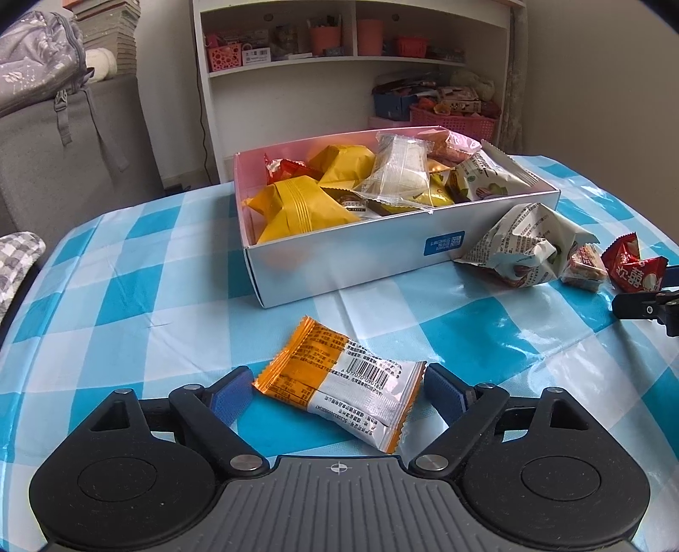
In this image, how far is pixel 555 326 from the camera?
166 millimetres

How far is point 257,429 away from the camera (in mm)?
137

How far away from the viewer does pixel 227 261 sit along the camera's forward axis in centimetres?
23.2

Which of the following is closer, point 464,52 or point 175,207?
point 175,207

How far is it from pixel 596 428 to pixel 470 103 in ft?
3.56

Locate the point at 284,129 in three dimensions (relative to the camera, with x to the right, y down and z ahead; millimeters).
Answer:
(-220, -646, 1115)

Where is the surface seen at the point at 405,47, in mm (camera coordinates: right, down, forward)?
(236, -889, 872)

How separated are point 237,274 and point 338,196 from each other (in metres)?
0.10

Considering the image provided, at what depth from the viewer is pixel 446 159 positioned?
28.6 centimetres

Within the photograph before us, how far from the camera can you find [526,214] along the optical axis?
17.4 cm

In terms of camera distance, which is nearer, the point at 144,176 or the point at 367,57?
the point at 144,176

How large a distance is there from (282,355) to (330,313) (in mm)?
44

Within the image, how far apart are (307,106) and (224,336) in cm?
117.9

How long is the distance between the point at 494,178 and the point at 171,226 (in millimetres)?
292

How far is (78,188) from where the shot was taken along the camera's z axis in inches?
15.48

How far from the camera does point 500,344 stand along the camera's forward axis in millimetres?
161

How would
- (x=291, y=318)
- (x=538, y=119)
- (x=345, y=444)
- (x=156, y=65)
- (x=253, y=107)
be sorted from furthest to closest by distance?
(x=253, y=107), (x=538, y=119), (x=156, y=65), (x=291, y=318), (x=345, y=444)

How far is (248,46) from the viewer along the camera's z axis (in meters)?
0.75

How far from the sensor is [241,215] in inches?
7.55

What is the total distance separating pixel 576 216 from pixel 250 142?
114.9 cm

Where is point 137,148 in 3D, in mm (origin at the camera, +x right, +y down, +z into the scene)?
(-597, -427, 720)

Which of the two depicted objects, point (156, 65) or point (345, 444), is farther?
point (156, 65)

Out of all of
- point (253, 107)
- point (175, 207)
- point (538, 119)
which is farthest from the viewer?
point (253, 107)
